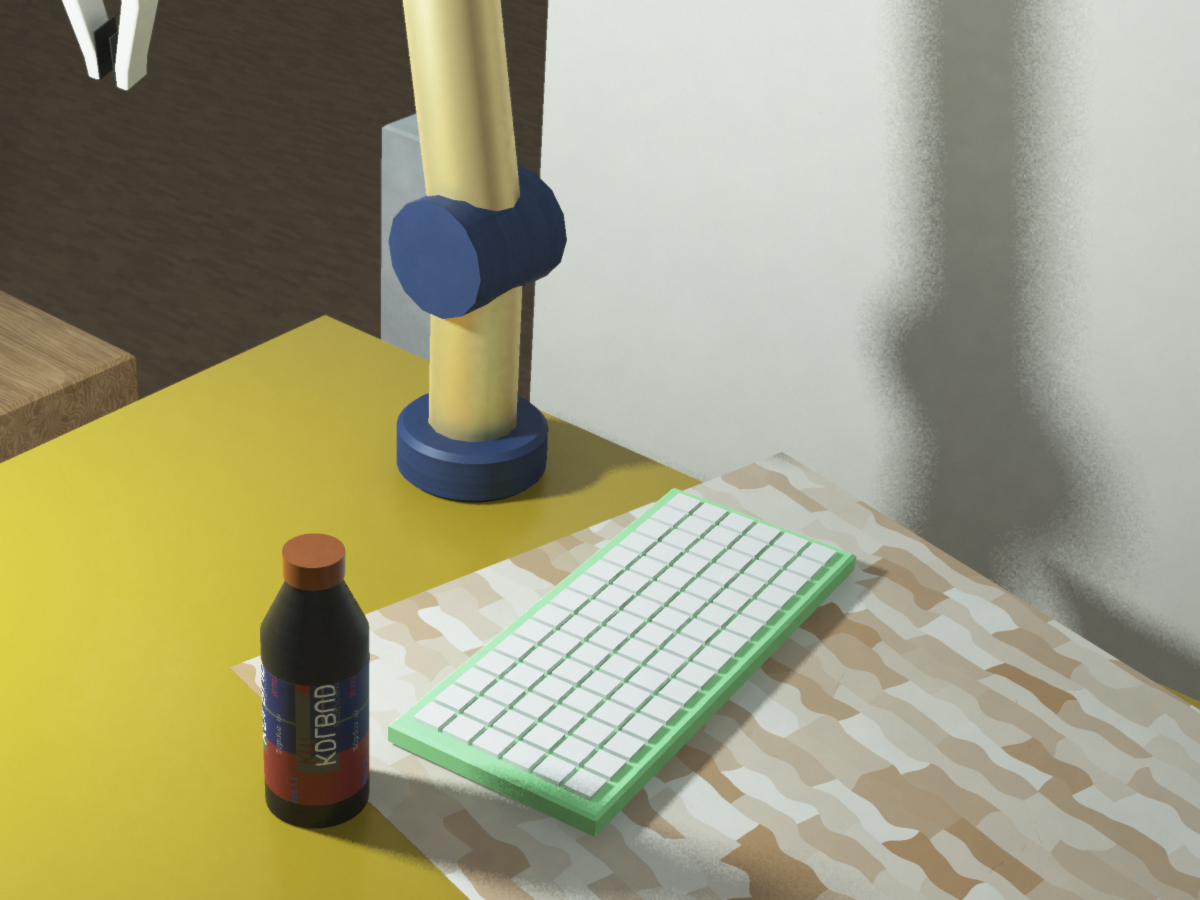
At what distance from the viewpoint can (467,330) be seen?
4.137ft

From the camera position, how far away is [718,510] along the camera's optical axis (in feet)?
4.20

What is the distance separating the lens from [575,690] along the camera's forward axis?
111.2 cm

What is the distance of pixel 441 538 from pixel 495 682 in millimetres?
169

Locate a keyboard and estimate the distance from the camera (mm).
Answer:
(623, 659), 1139 mm

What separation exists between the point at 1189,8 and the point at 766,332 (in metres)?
0.44

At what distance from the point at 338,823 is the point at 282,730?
64 millimetres

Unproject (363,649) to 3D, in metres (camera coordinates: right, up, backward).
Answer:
(-0.115, -0.097, -0.994)

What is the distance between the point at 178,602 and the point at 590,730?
27.0 centimetres

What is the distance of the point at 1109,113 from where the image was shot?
1.35 m

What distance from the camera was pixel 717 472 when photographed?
5.556 ft

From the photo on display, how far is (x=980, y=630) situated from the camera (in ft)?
3.98

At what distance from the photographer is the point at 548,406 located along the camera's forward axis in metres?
1.79

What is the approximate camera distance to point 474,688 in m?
1.11

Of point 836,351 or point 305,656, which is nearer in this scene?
point 305,656

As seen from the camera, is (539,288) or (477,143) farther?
(539,288)

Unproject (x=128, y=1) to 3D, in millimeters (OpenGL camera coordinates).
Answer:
(-312, 296, -1354)

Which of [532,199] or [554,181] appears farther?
[554,181]
